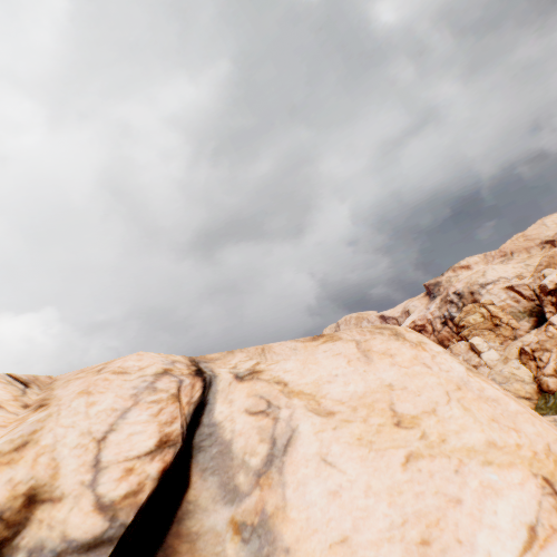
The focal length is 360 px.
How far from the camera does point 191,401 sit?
6745mm

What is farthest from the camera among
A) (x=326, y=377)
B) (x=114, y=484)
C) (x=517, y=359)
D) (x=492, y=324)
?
(x=492, y=324)

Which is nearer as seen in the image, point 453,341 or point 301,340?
point 301,340

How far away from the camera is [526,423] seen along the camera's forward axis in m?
7.14

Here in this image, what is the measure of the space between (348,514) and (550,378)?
3928 cm

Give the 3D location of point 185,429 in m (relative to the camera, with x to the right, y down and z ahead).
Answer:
(-1.61, 2.64, 6.25)

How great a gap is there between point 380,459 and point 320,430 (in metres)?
1.15

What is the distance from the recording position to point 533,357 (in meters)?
38.5

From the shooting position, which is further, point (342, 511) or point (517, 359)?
point (517, 359)

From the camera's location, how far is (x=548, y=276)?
140ft

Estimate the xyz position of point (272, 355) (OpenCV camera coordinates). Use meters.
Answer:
(-0.15, 1.95, 8.91)

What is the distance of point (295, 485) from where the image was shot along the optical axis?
5857 millimetres

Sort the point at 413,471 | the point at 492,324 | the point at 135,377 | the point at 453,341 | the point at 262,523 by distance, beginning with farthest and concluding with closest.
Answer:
the point at 453,341 → the point at 492,324 → the point at 135,377 → the point at 413,471 → the point at 262,523

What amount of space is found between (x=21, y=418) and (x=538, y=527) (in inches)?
309

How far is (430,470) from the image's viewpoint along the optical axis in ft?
20.2

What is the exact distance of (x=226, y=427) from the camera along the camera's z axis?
6.78 meters

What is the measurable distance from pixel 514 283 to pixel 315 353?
163 feet

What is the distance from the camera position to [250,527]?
5.31 meters

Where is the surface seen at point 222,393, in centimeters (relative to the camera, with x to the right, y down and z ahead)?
(-115, 237, 732)

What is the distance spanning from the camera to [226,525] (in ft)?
17.5

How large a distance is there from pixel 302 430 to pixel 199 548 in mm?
2461

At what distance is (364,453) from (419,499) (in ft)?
3.44

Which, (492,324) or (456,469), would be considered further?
(492,324)
